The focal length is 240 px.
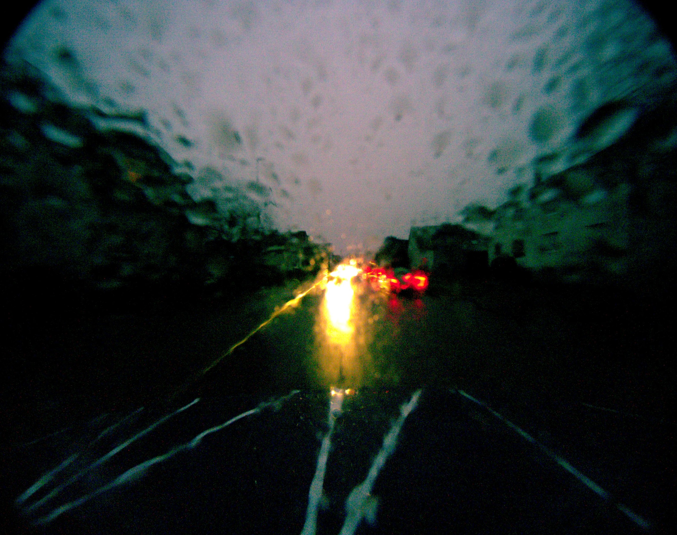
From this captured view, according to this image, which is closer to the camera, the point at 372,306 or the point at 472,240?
the point at 372,306

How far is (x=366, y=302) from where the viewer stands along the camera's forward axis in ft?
36.0

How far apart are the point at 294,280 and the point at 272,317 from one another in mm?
19065

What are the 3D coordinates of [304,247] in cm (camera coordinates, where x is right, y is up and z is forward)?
(-817, 527, 5518)

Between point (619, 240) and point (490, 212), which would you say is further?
point (490, 212)

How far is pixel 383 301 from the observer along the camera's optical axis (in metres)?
11.2

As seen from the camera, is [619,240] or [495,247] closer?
[619,240]

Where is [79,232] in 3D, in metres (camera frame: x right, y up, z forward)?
(-8.86, 1.28, 8.10)

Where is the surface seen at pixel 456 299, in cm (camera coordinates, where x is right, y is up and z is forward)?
(581, -144, 1181)

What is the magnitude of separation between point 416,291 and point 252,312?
25.2 ft

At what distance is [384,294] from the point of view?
552 inches

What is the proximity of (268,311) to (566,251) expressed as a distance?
64.9 ft

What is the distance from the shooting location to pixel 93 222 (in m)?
8.56

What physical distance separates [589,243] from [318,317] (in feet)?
58.0

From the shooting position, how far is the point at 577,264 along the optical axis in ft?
50.2

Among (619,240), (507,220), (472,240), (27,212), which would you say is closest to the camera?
(27,212)

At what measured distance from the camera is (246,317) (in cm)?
796

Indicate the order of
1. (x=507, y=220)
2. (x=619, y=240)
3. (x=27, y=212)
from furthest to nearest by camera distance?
(x=507, y=220) > (x=619, y=240) > (x=27, y=212)

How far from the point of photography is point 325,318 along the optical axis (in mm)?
7923

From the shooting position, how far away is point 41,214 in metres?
7.63

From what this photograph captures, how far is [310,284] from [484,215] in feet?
69.2

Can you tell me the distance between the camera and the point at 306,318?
8.15 metres

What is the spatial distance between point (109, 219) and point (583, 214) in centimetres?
2479
